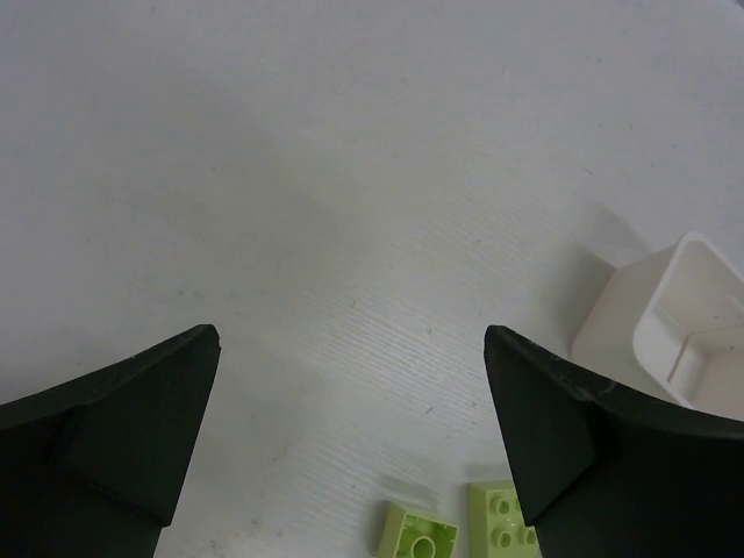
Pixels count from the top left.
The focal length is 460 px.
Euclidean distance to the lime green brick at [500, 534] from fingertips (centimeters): 15.7
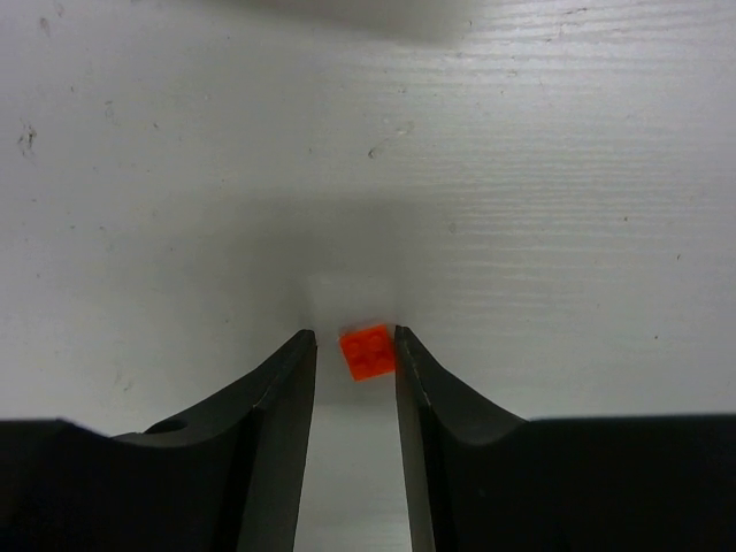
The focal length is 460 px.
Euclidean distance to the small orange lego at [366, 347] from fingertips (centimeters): 0.6
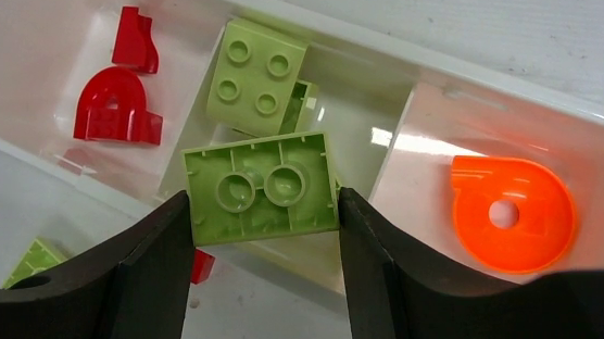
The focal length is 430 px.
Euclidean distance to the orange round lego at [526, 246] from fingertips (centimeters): 11.2
